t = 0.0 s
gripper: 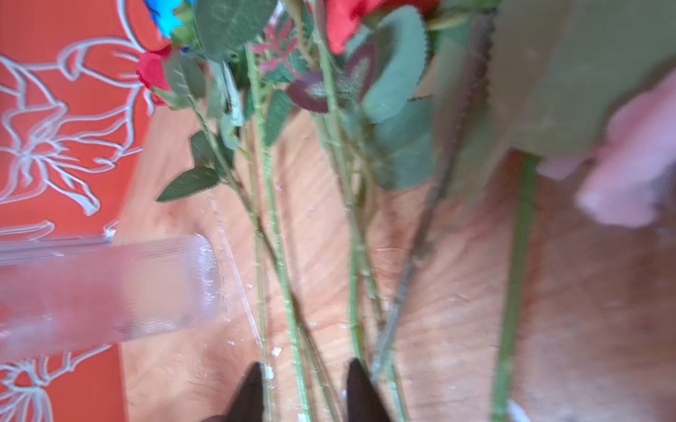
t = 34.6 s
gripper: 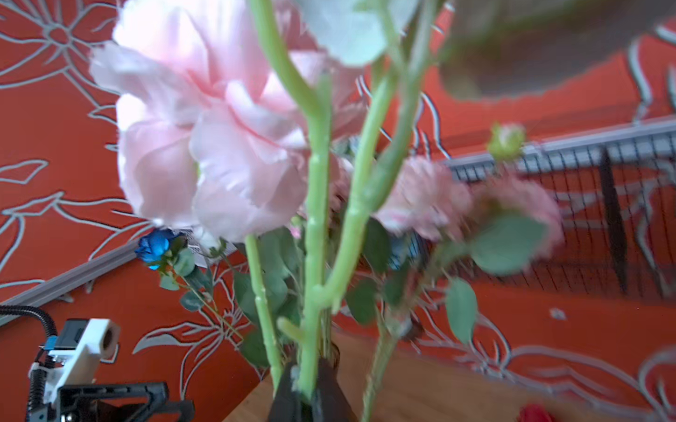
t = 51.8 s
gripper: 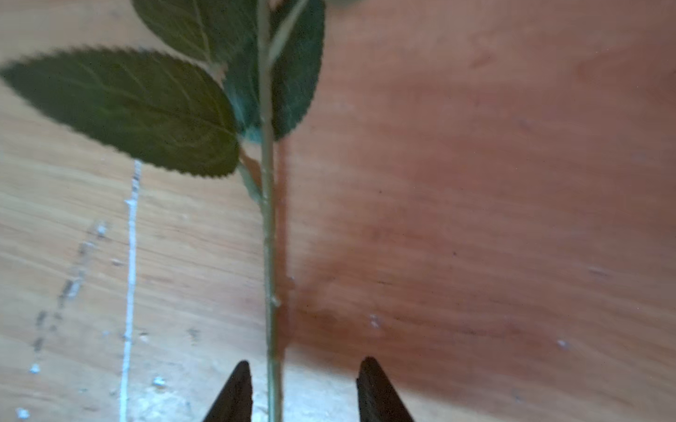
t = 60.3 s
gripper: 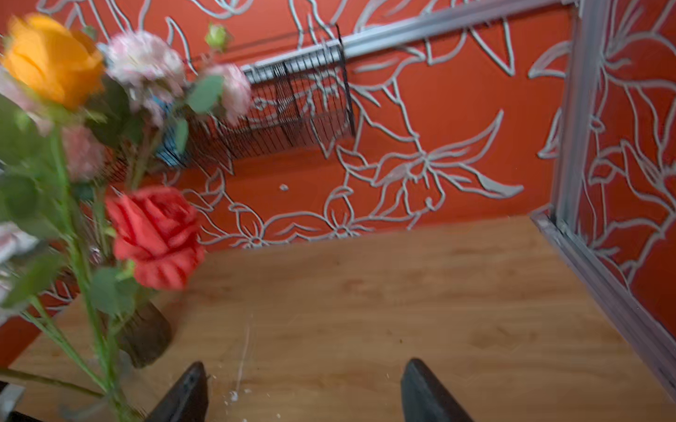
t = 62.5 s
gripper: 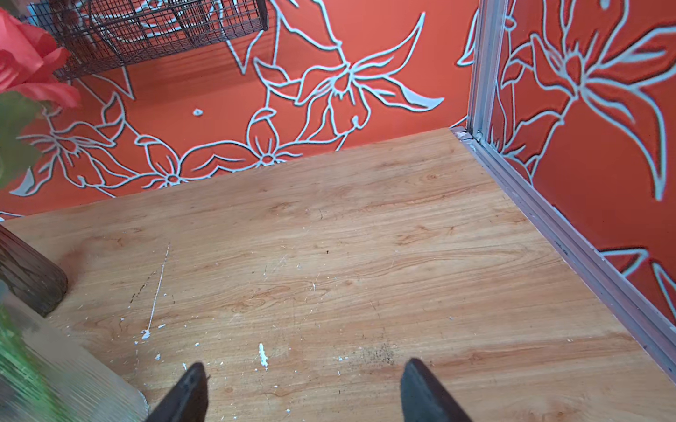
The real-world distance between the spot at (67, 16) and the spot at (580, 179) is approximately 836 mm.
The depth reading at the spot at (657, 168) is 373 mm.
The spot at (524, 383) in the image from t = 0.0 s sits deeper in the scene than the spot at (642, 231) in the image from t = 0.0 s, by 22 mm.
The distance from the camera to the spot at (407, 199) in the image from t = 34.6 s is 228 mm.
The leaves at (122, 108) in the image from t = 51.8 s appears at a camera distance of 73 mm.
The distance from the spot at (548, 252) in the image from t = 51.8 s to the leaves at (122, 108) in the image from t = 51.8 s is 130 mm.
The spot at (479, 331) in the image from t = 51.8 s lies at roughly 109 mm from the camera.
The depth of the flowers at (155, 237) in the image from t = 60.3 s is 236 mm.
